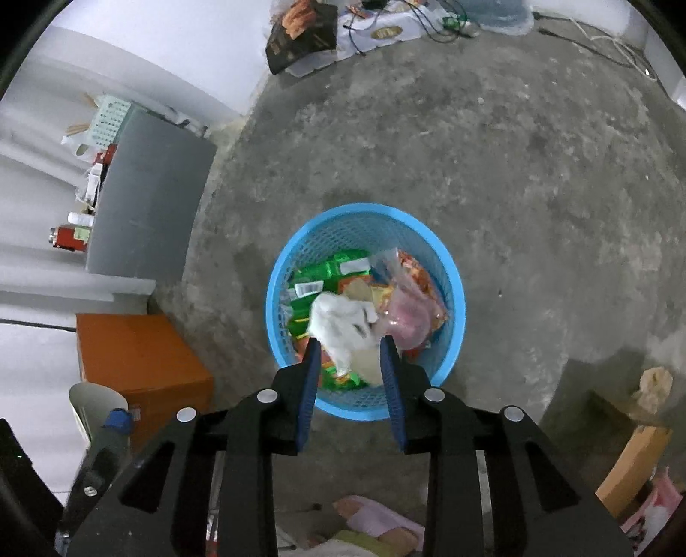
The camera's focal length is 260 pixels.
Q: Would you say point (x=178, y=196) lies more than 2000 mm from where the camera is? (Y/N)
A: N
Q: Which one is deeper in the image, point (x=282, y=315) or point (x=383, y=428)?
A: point (x=383, y=428)
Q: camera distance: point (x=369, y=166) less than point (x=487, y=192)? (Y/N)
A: N
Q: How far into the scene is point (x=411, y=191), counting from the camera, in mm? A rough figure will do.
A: 490
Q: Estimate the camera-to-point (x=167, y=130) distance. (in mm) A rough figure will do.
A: 627
